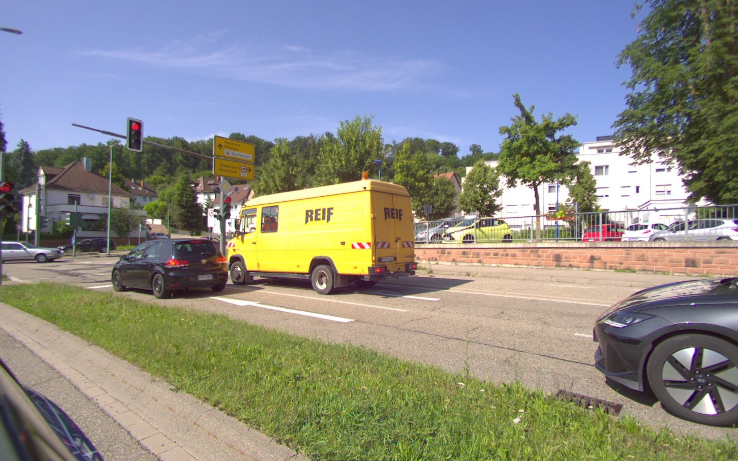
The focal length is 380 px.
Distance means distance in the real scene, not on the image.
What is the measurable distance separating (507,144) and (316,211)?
32.4 feet

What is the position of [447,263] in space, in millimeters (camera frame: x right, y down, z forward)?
(3673, 1449, 16799)

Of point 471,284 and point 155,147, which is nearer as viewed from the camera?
point 471,284

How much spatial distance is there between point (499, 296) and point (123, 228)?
173 feet

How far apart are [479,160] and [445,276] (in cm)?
2946

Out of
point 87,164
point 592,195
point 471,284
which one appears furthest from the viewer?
point 87,164

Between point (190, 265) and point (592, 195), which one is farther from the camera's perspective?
point (592, 195)

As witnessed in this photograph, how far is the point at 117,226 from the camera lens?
49.5 metres

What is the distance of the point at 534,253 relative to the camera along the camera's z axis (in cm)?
1450

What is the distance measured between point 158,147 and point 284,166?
15132mm

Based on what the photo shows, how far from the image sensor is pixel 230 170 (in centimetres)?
1948

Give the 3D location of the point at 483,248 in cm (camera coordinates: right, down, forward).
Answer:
(497, 79, 1581)

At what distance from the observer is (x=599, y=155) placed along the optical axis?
4927 centimetres

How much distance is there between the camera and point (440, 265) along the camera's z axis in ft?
55.5

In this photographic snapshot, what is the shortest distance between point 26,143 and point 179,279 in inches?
3368

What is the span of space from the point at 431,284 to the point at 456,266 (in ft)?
16.5

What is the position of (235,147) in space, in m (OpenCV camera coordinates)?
(-6.59, -4.11, 19.76)

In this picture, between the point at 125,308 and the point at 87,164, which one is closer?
the point at 125,308

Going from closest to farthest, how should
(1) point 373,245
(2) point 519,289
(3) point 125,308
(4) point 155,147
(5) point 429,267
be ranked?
1. (3) point 125,308
2. (1) point 373,245
3. (2) point 519,289
4. (5) point 429,267
5. (4) point 155,147

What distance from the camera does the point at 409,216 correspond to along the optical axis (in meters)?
10.3

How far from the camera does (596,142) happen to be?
5205 cm

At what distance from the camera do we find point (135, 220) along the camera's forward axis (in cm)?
5012

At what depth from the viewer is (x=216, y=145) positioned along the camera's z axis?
62.3ft
